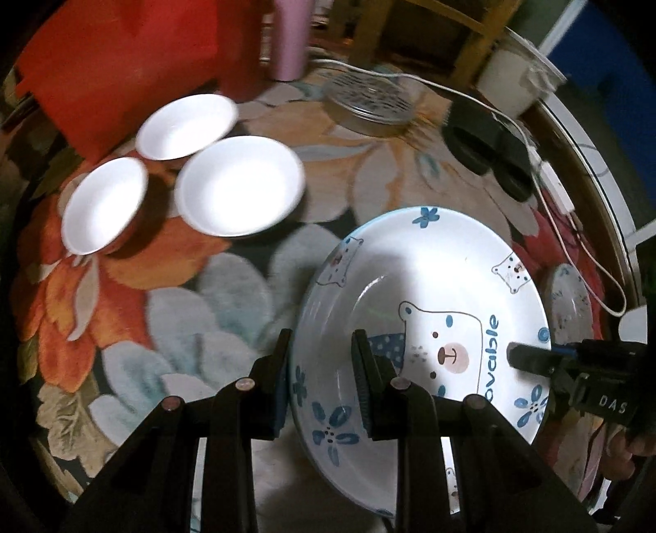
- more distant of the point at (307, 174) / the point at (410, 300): The point at (307, 174).
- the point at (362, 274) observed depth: 5.4 inches.
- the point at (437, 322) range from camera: 6.0 inches.
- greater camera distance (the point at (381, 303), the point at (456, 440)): The point at (381, 303).
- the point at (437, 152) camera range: 12.7 inches.
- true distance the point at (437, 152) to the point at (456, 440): 14.8 inches.
